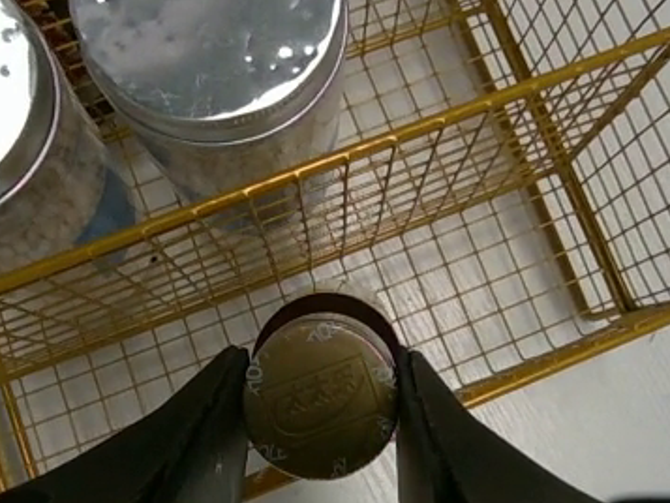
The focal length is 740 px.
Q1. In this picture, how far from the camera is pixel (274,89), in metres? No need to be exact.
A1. Roughly 0.15 m.

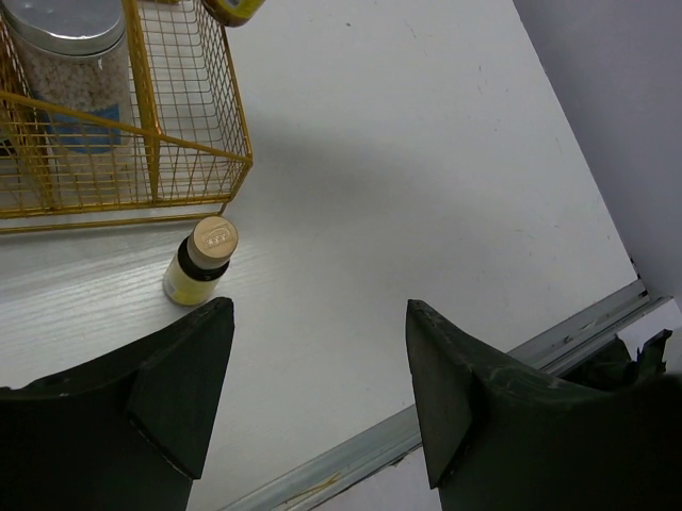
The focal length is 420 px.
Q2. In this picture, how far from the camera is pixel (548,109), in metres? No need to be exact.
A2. Roughly 0.71 m.

